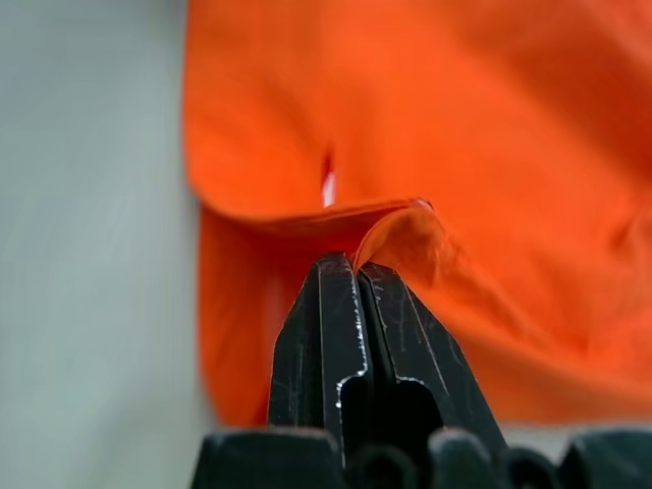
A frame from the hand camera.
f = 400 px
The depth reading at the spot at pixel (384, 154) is 6.0 in.
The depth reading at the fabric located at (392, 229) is 3.9 in.
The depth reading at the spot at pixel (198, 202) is 5.8 in.
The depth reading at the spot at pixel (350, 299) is 2.8 in.
